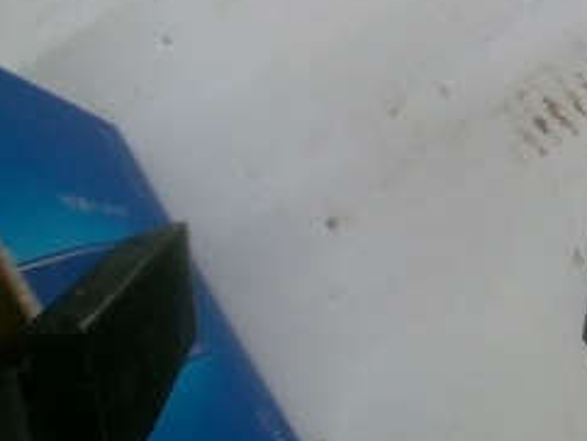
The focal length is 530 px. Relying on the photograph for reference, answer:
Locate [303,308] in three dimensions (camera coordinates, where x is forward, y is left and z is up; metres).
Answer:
(0.317, -0.007, -0.053)

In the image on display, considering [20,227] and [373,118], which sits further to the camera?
[373,118]

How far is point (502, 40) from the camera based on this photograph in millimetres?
304

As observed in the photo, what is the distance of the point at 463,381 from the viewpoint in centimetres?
29.8

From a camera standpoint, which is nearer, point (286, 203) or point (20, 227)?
point (20, 227)

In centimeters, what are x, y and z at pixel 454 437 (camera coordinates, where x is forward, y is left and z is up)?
(29.7, -9.4, -12.7)

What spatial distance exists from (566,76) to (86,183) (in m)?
0.266

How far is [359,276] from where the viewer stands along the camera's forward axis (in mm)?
312

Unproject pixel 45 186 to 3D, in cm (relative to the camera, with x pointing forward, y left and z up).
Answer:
(21.6, 9.6, 1.3)

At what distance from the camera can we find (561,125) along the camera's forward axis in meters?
0.295

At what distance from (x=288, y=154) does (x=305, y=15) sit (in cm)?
8.6

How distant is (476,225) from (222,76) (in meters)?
0.178

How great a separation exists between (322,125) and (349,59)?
43mm

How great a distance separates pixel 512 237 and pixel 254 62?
7.39 inches

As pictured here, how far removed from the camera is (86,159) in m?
0.270

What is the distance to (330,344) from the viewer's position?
313 millimetres

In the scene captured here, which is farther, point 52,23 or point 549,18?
point 52,23

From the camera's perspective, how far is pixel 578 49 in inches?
11.65

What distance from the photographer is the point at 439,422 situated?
0.299 metres

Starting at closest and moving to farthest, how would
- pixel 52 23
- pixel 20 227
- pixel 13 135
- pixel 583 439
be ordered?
pixel 20 227
pixel 13 135
pixel 583 439
pixel 52 23

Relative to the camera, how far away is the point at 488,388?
0.969 ft

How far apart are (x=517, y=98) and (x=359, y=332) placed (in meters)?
0.166

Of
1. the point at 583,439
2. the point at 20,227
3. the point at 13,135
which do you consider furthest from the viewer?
the point at 583,439
